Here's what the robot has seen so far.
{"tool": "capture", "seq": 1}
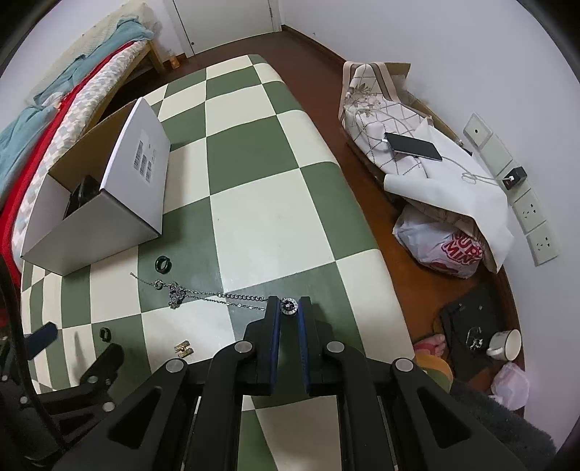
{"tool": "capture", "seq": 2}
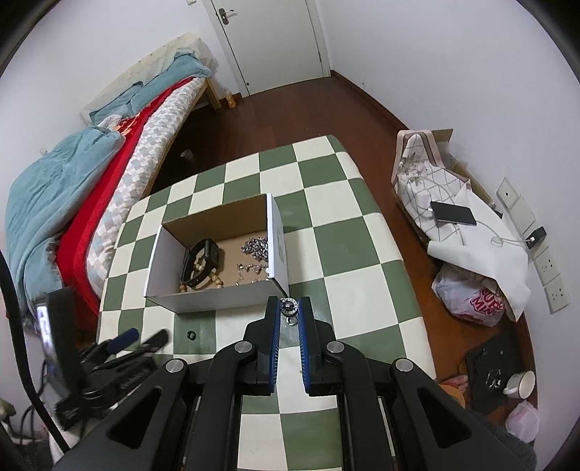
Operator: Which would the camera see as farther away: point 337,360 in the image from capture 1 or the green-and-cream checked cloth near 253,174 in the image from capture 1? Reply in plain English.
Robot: The green-and-cream checked cloth near 253,174 in the image from capture 1, I'd say.
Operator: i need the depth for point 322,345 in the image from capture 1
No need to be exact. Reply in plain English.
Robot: Point 322,345 in the image from capture 1 sits about 78 millimeters away.
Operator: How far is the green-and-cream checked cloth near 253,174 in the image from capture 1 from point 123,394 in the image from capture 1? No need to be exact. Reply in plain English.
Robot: About 219 millimeters apart.
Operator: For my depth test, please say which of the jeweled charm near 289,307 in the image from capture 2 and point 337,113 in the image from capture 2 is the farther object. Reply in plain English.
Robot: Point 337,113 in the image from capture 2 is further away.
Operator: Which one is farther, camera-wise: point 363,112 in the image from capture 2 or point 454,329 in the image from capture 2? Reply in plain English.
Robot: Farther: point 363,112 in the image from capture 2
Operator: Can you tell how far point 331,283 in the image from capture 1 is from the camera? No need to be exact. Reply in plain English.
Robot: It's about 136 millimeters away.
